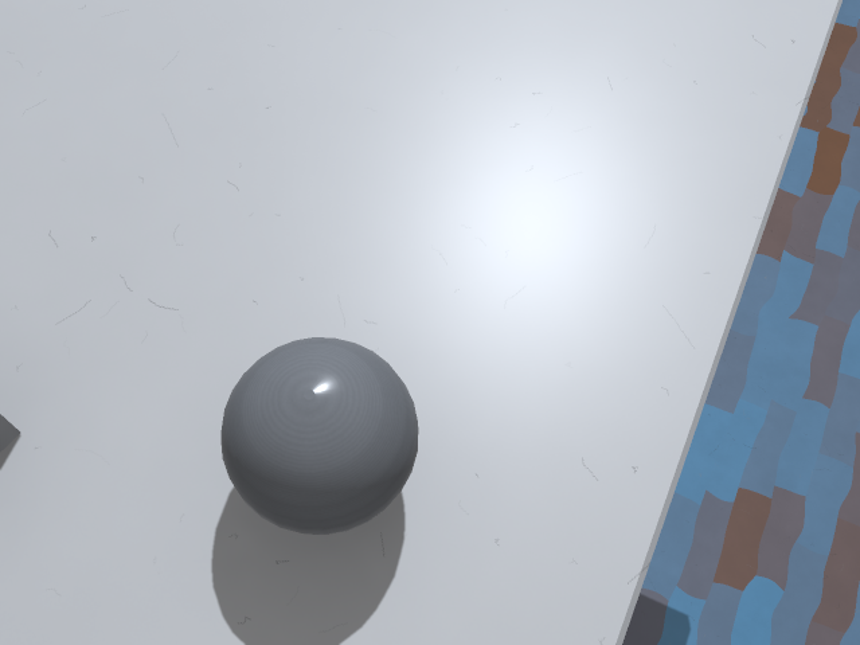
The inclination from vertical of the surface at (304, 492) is 38 degrees.
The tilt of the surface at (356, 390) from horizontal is 24 degrees.
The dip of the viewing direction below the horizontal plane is 61 degrees.
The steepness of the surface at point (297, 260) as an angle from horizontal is 0 degrees.
